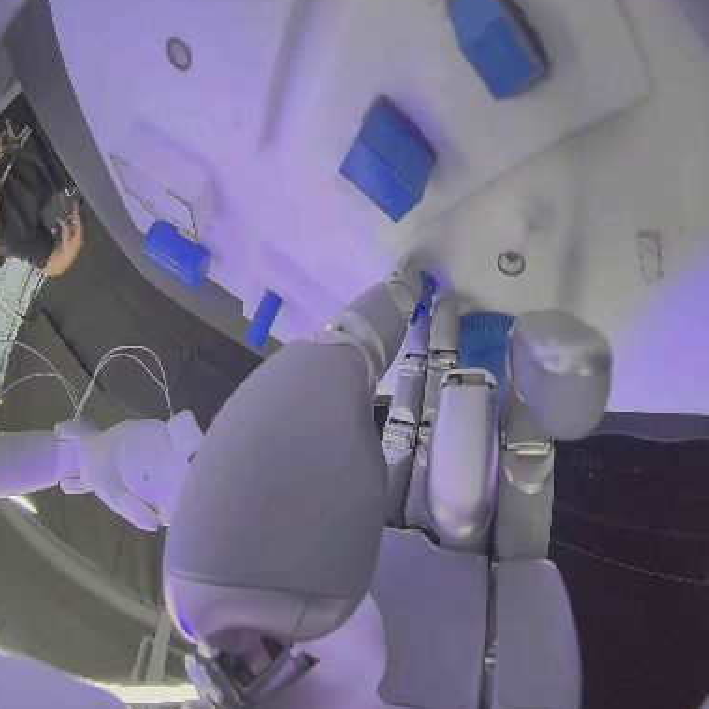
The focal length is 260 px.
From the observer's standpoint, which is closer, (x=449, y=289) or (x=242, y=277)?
(x=449, y=289)

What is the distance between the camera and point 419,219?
90 millimetres

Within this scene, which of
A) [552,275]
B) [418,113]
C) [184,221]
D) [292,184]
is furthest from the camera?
[184,221]

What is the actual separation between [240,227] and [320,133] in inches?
4.04

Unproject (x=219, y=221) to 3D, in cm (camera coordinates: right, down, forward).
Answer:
(-9.5, -7.7, 15.8)

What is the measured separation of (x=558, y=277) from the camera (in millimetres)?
82

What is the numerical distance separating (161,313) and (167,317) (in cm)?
3.5

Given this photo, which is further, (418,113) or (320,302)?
(320,302)

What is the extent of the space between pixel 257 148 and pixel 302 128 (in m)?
0.022

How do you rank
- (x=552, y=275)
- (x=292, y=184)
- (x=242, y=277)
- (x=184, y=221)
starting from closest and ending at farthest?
(x=552, y=275) → (x=292, y=184) → (x=184, y=221) → (x=242, y=277)

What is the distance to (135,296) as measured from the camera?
89.8cm

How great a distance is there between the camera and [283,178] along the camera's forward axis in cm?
10.5

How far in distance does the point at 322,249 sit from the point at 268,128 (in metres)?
0.064

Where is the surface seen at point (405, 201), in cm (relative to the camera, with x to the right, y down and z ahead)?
(1.4, -3.3, 6.4)

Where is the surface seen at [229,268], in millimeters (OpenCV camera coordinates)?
(-120, -68, 224)

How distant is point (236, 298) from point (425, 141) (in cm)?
29.3

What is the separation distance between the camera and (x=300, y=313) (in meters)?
0.205

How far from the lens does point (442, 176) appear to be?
0.234 feet

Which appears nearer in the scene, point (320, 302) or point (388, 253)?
point (388, 253)

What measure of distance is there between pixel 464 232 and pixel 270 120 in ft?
0.271

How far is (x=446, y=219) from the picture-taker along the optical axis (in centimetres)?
9.1

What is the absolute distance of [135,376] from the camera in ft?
2.918

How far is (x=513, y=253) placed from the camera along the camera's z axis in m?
0.087
